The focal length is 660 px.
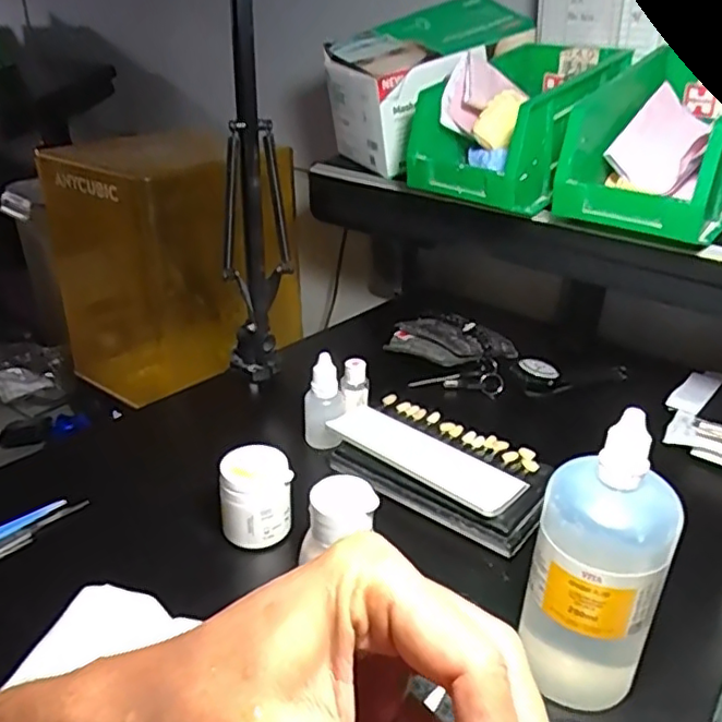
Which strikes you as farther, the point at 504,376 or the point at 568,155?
the point at 504,376

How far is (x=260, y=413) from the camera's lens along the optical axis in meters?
0.617

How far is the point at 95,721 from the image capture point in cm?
18.5

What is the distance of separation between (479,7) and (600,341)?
0.361 meters

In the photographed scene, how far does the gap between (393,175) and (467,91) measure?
111mm

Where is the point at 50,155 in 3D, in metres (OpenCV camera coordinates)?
(-0.347, -0.230, 0.741)

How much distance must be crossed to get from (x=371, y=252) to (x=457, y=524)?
1.643 feet

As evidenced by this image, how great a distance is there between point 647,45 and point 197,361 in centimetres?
64.3

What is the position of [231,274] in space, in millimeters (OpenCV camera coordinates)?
(-111, -75, 571)

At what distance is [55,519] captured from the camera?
0.452 meters

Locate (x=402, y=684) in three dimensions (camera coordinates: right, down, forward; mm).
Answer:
(14, 107, 218)

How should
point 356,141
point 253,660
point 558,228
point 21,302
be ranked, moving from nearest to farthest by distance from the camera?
point 253,660 → point 558,228 → point 356,141 → point 21,302

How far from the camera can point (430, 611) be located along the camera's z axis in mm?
183

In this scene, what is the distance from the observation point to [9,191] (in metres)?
0.900

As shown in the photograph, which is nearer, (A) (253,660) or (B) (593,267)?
(A) (253,660)

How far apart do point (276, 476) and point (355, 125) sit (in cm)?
33.7

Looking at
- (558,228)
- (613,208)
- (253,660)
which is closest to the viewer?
(253,660)

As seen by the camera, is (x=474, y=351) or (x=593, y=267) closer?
(x=593, y=267)

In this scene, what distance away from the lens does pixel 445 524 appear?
0.444 metres

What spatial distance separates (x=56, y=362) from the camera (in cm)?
87.1

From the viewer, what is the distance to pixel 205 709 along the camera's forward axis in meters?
0.172

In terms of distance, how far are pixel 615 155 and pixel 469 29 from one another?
21.8 centimetres

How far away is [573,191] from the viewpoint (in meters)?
0.450
